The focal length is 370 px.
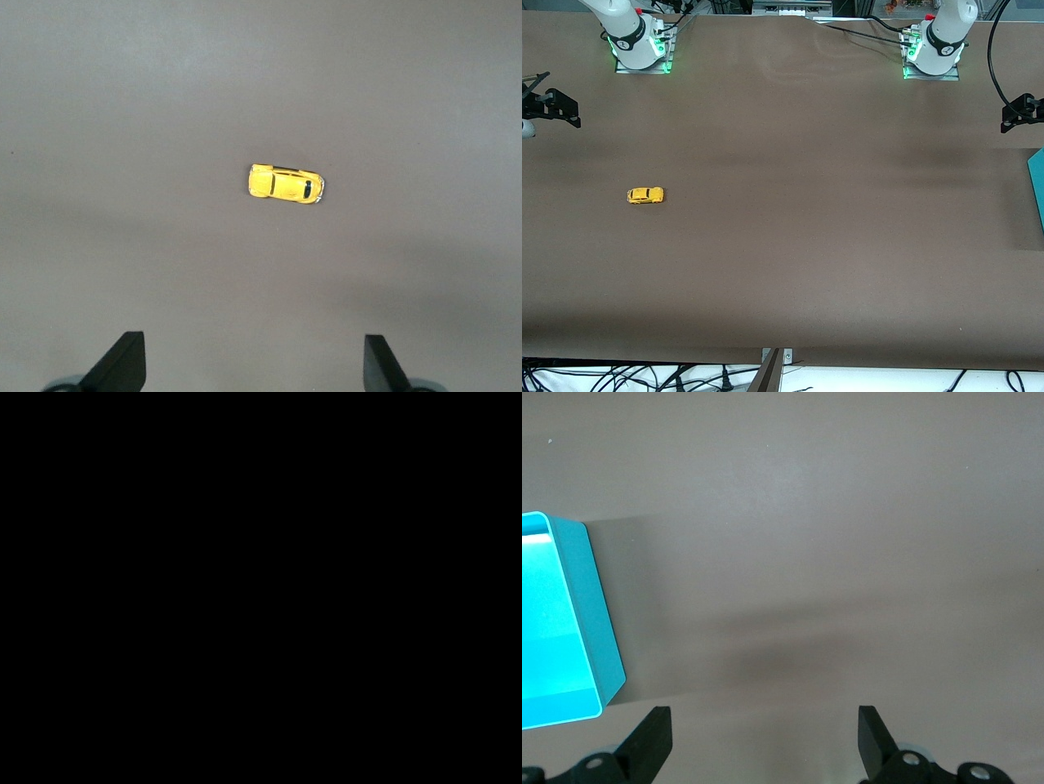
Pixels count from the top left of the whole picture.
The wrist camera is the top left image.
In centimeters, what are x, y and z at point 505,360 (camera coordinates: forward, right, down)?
(56.2, 39.1, 26.1)

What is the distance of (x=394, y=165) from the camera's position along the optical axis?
53.3cm

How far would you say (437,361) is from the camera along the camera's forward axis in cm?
57.7

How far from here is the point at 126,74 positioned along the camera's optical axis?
560 mm

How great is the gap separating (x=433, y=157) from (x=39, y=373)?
2.492 ft

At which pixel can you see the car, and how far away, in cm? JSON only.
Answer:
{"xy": [286, 183], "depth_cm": 52.2}

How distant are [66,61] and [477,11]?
58.2 cm

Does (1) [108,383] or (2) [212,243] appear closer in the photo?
(1) [108,383]

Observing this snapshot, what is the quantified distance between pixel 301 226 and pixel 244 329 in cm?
19.9

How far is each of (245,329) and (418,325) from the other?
0.915ft

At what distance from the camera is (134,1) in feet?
1.771

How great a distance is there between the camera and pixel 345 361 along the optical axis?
0.597 m

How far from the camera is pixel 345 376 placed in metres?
0.603

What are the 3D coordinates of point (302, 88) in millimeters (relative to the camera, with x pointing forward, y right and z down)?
(531, 59, -152)

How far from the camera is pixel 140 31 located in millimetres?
546

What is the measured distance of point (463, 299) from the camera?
554 mm

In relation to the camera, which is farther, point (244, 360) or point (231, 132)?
point (244, 360)

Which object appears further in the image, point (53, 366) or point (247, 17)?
point (53, 366)
